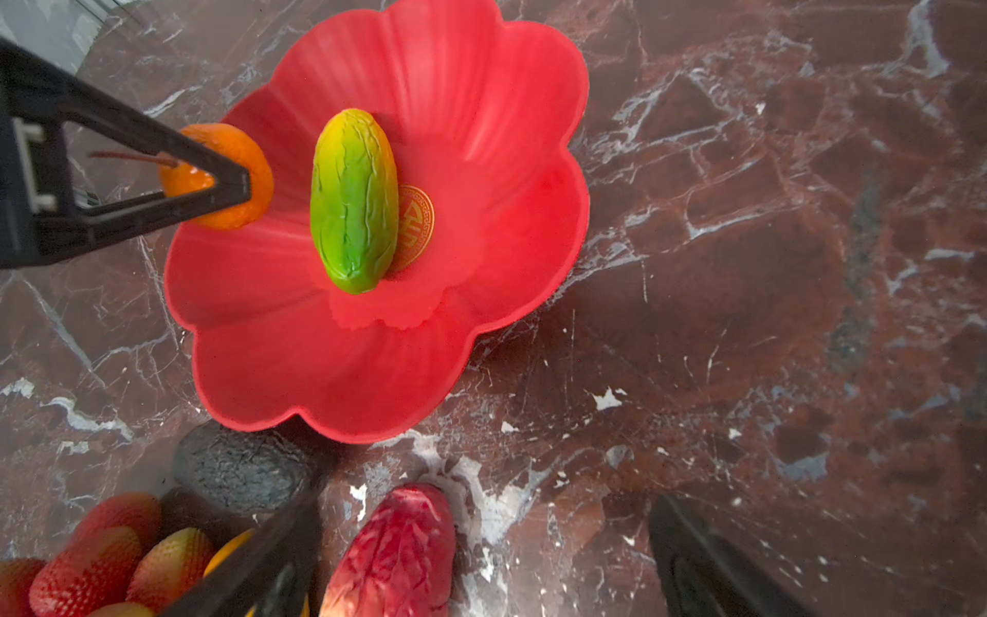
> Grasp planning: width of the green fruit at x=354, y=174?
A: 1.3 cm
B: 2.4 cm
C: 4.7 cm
C
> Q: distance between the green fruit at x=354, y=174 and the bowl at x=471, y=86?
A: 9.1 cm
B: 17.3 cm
A
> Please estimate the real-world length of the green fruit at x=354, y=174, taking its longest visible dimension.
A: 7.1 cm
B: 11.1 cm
B
